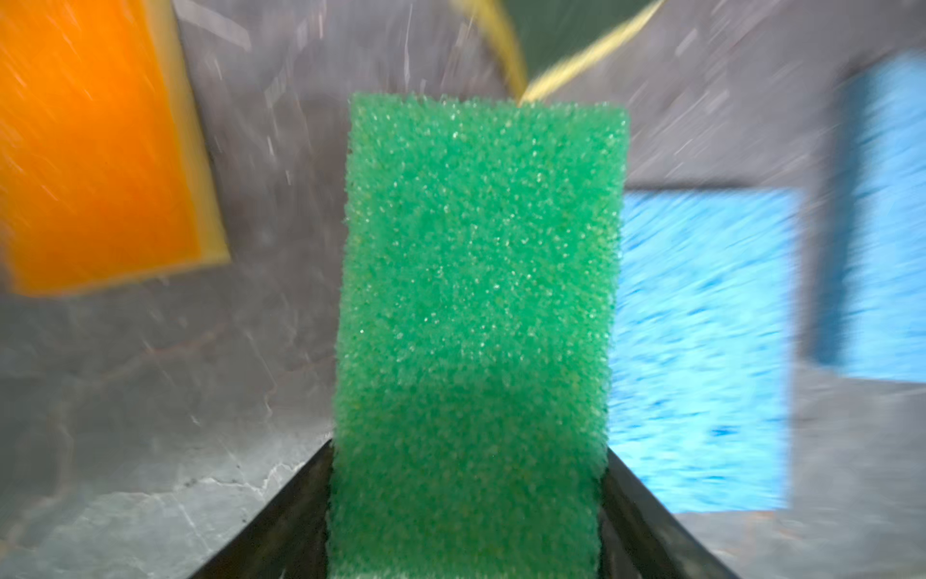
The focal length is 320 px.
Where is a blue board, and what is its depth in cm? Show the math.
Position in the image: (702, 322)
Edges: (694, 511), (708, 192)
Apparent size = √((708 − 694)² + (511 − 192)²) = 319 px
Real size ≈ 12.2 cm
Distance = focal length × real size / apparent size = 320 × 12.2 / 319 = 12.2 cm
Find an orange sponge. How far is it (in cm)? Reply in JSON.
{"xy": [107, 191], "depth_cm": 12.2}
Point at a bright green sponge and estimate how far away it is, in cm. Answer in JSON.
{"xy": [480, 262], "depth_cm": 7.0}
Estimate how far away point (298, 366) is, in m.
0.145
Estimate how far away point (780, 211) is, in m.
0.128
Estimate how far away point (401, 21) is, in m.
0.138
